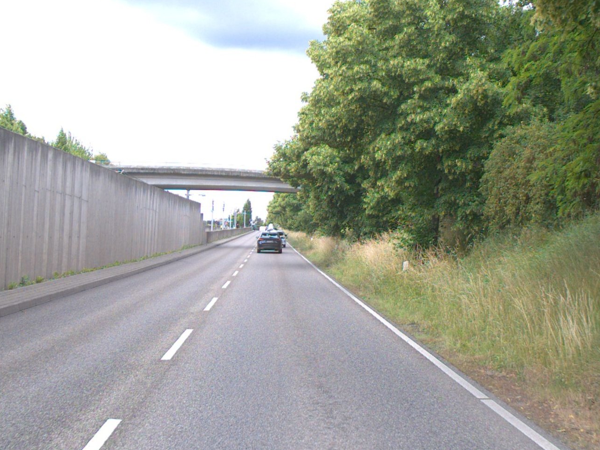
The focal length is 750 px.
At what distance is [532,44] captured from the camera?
11.0m

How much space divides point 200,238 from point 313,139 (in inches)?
1613

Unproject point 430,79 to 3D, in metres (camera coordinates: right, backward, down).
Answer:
(3.40, -19.71, -3.61)

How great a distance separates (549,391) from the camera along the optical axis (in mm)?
7523

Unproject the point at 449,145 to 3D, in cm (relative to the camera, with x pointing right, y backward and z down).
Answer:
(385, -1938, -195)

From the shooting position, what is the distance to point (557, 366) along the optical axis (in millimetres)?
8673

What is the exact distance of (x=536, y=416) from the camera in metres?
6.60

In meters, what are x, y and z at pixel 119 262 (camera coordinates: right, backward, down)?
(-6.81, -28.22, 1.37)

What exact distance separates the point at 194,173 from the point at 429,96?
4606 cm

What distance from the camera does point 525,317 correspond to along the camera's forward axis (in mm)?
11128

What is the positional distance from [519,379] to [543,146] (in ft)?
29.7

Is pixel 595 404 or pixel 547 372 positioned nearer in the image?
pixel 595 404

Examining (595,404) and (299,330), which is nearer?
(595,404)

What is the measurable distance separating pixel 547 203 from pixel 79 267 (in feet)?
44.9

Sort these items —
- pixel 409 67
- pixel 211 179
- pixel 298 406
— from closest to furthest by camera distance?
1. pixel 298 406
2. pixel 409 67
3. pixel 211 179

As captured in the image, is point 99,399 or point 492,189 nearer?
point 99,399

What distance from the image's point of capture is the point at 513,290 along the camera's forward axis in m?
13.1

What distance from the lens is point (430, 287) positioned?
1643cm

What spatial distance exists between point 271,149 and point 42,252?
17.5 metres

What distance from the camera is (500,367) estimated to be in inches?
359

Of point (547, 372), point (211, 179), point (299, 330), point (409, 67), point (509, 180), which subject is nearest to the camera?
point (547, 372)

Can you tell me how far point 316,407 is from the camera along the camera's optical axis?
682 cm

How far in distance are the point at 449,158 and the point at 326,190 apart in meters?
14.6
